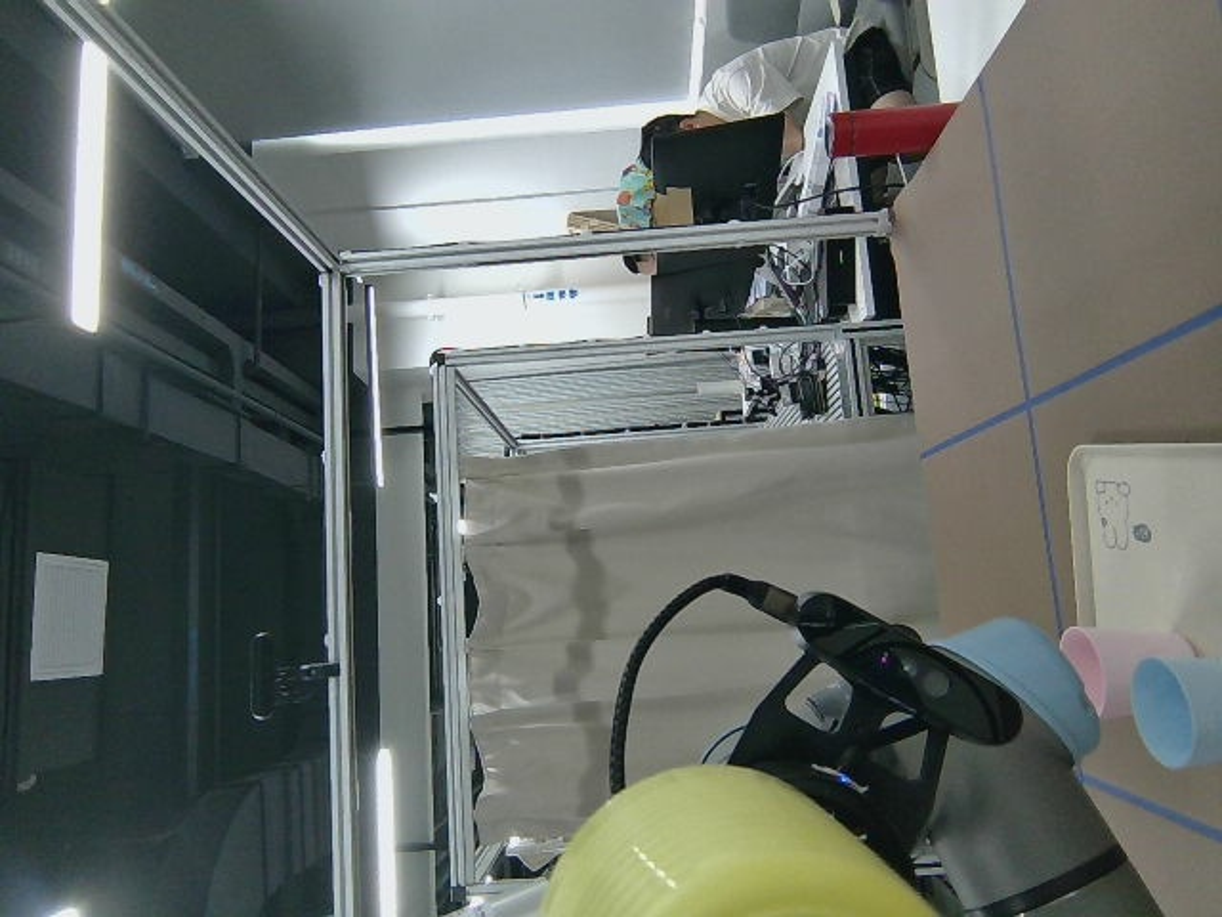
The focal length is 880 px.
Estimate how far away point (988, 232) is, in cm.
106.2
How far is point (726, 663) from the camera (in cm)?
193.1
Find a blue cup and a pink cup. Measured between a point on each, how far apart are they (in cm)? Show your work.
Blue cup: pixel (1028, 677), depth: about 45.1 cm
Pink cup: pixel (1104, 654), depth: about 68.8 cm
Gap across the image: about 17.6 cm
Depth gap = 68.8 - 45.1 = 23.7 cm
Distance = sqrt(gap across the image^2 + depth gap^2) = sqrt(17.6^2 + 23.7^2) = 29.5 cm
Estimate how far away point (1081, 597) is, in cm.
87.5
